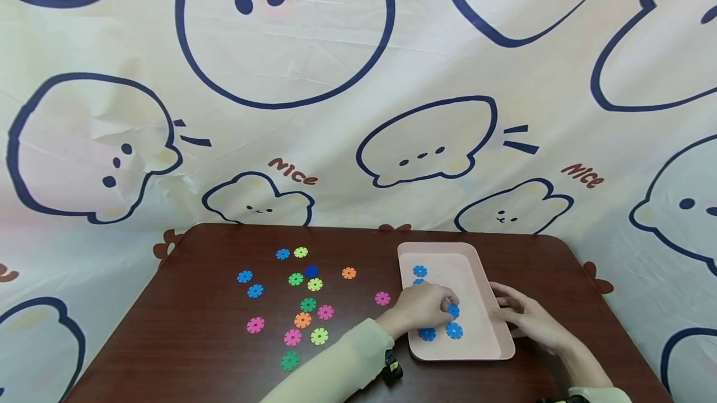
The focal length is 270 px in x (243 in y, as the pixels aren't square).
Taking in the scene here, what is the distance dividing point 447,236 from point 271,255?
45.7 cm

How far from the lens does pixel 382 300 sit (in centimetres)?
56.5

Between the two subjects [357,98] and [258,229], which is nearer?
[357,98]

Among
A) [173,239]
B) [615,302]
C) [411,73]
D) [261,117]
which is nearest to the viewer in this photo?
[411,73]

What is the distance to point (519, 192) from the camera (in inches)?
23.81

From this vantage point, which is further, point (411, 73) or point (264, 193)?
point (264, 193)

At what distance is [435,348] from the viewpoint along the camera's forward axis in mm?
490

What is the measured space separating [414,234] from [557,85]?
459 mm

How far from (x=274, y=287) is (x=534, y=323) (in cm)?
49.6

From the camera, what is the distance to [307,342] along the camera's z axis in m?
0.498

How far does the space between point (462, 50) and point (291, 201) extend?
0.464m

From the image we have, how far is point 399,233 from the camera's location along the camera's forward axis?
722mm

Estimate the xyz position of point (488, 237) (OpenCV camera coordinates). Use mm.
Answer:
(332, 106, 721)

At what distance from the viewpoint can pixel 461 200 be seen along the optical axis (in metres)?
0.629

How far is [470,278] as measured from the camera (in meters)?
0.610

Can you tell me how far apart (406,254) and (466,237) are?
205 millimetres

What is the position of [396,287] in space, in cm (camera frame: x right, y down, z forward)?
(7.1, 21.1, 59.5)

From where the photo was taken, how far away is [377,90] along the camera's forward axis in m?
0.412

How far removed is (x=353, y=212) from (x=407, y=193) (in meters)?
0.156

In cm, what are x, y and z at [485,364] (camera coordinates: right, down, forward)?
(21.6, 32.6, 48.2)

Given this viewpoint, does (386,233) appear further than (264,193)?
Yes

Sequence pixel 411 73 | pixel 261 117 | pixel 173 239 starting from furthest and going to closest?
pixel 173 239
pixel 261 117
pixel 411 73

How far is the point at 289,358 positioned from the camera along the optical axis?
0.476 meters
